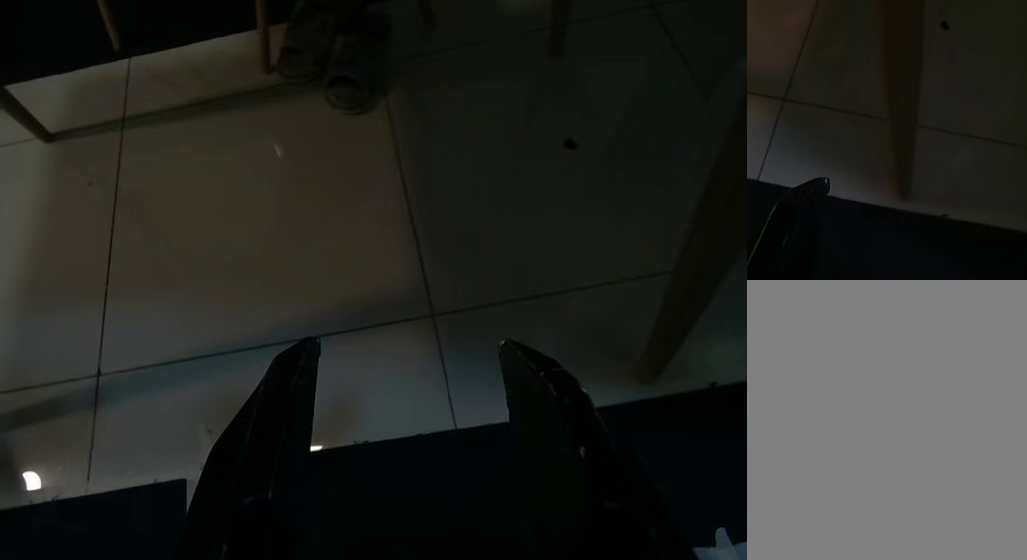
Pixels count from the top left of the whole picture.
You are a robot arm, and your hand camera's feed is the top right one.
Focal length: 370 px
the point at (x=792, y=107) depth (from camera): 673 mm
the point at (x=782, y=68) observed depth: 706 mm
camera depth of the point at (x=1026, y=145): 678 mm
depth reading for the point at (x=948, y=125): 677 mm
